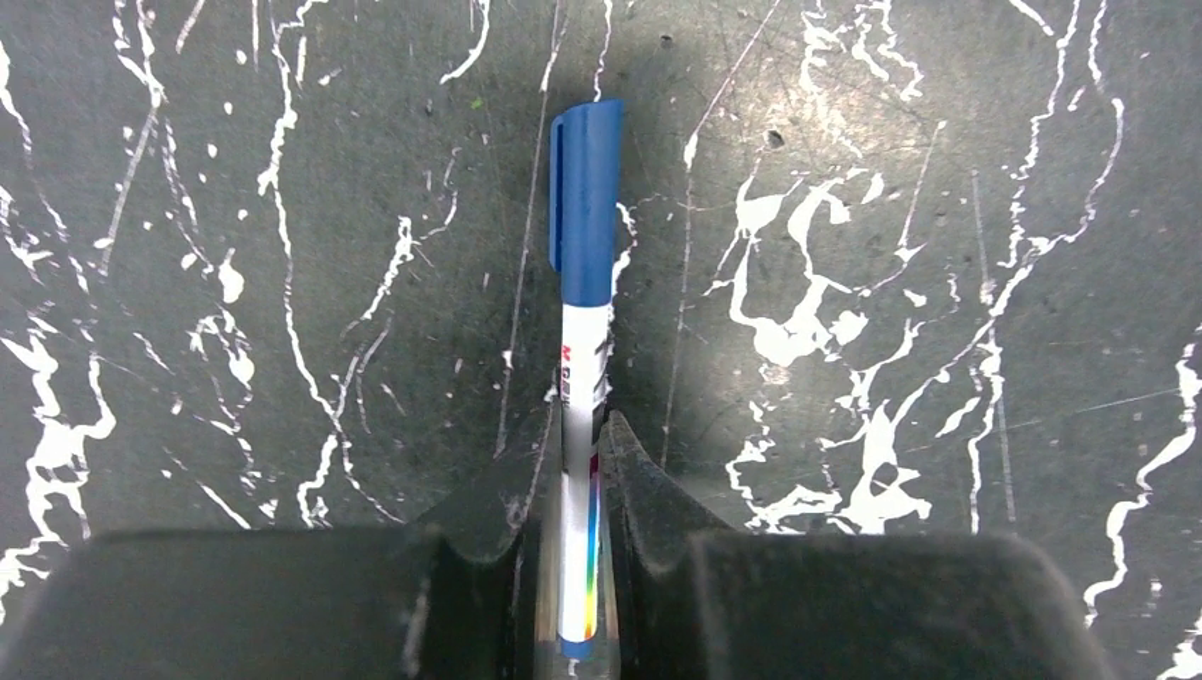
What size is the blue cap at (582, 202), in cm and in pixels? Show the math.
Physical size ~ 4.0 cm
Edge pixels: (576, 305), (588, 104)
Size in pixels = sqrt((588 - 576)**2 + (305 - 104)**2) = 201 px
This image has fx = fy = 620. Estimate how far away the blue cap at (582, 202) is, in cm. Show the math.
Distance from the camera = focal length * physical size / size in pixels = 620 * 4.0 / 201 = 12.3 cm
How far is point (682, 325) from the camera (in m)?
0.14
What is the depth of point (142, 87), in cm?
13.3
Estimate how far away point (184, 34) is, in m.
0.13
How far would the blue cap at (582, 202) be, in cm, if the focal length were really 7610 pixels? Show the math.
Distance from the camera = focal length * physical size / size in pixels = 7610 * 4.0 / 201 = 151.4 cm
